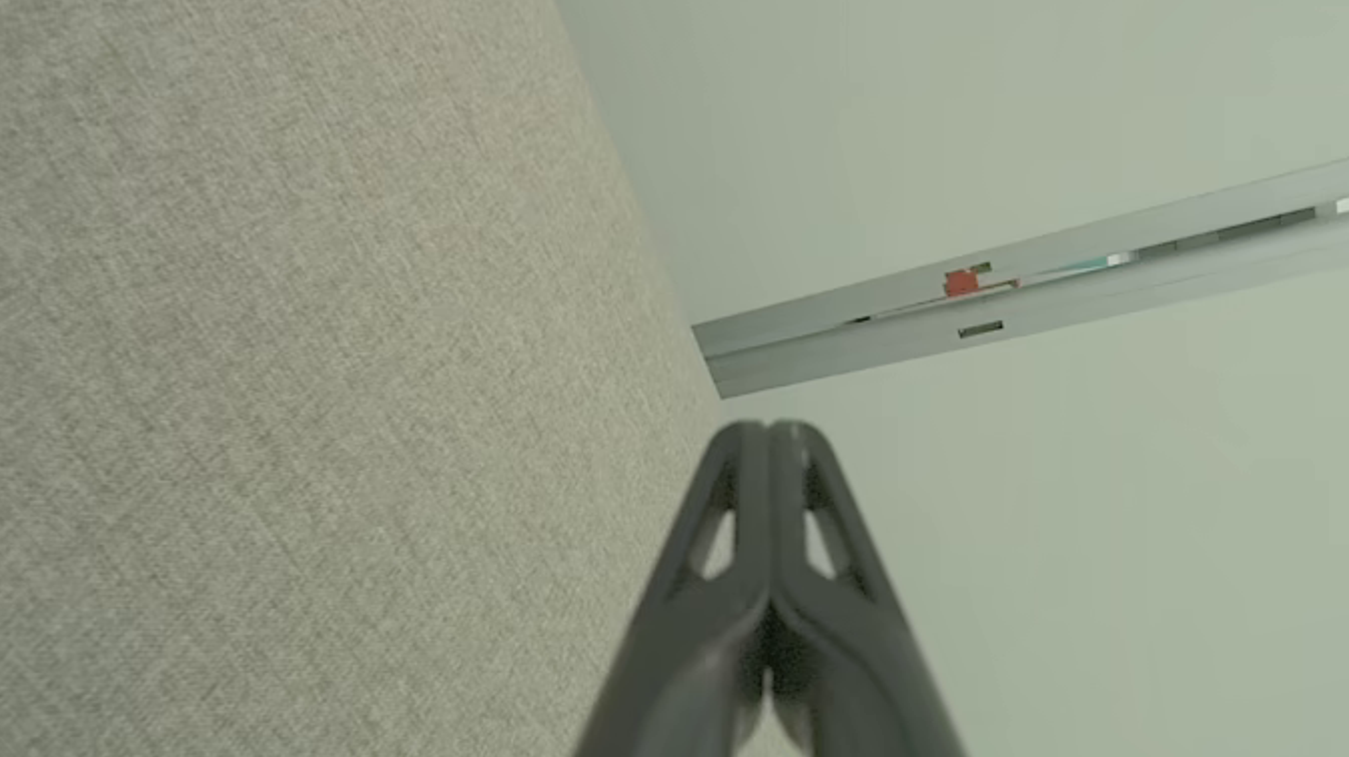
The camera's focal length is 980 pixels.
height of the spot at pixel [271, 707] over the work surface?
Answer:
0.000 m
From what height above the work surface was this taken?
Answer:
0.161 m
